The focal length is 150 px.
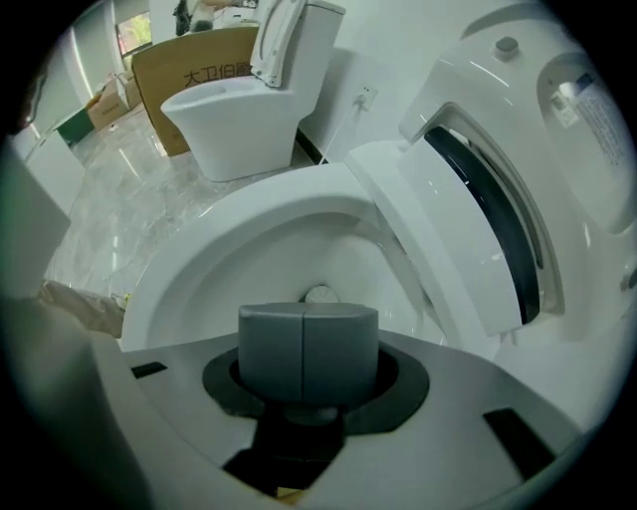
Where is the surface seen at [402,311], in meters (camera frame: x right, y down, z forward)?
(0.171, 0.119, 0.267)

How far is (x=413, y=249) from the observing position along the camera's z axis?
18.0cm

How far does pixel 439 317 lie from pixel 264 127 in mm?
753

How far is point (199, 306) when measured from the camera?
0.177 meters

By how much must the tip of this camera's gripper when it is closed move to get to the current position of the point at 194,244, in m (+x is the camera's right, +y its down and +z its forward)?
(-0.123, -0.061, 0.027)

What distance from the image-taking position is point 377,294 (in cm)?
30.2

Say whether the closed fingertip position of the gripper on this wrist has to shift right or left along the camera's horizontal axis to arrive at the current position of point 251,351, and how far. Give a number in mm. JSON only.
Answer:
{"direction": "left", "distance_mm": 24}

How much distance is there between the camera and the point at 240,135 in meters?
0.455

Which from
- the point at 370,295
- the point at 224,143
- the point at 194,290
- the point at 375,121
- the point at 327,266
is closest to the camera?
the point at 194,290

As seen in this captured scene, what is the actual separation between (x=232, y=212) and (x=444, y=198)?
10.15 inches

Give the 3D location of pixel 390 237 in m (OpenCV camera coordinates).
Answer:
(0.127, -0.026, 0.245)

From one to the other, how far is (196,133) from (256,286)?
0.589 meters

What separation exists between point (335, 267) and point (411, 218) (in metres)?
0.198

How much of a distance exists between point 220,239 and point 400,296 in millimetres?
322

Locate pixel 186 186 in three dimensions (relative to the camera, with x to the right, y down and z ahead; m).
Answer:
(-0.657, -0.329, 0.576)

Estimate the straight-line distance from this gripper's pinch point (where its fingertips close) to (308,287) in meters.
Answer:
0.260

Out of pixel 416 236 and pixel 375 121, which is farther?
pixel 375 121

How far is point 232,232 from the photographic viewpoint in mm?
153

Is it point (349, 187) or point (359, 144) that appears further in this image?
point (359, 144)

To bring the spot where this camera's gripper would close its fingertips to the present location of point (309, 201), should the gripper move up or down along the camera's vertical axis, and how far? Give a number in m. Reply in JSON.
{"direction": "up", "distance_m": 0.121}

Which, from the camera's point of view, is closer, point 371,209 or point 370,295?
point 371,209

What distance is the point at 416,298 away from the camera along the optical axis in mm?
237

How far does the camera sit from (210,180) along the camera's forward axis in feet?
2.013

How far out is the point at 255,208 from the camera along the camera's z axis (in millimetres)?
165

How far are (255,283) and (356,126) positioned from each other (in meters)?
0.634

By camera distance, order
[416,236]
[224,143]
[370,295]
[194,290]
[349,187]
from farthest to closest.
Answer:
[224,143] → [370,295] → [349,187] → [416,236] → [194,290]

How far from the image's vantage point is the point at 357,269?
0.319 meters
